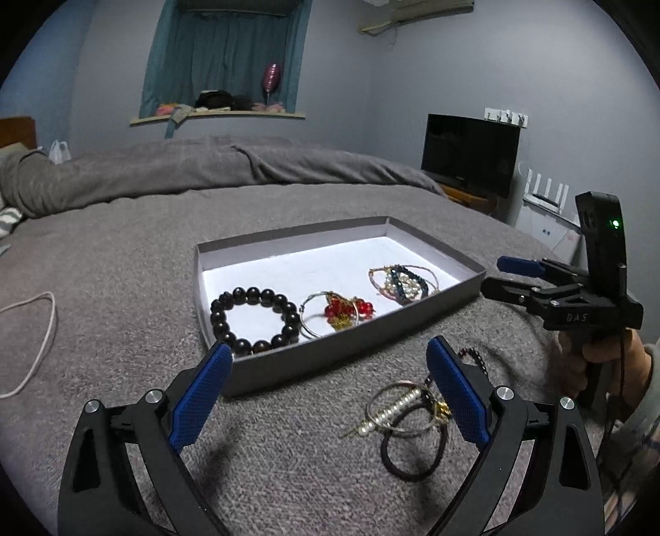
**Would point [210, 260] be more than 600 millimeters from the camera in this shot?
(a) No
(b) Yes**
a

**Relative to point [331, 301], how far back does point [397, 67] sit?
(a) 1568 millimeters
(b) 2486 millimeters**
a

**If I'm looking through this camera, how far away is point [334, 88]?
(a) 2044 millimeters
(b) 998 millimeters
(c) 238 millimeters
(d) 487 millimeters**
a

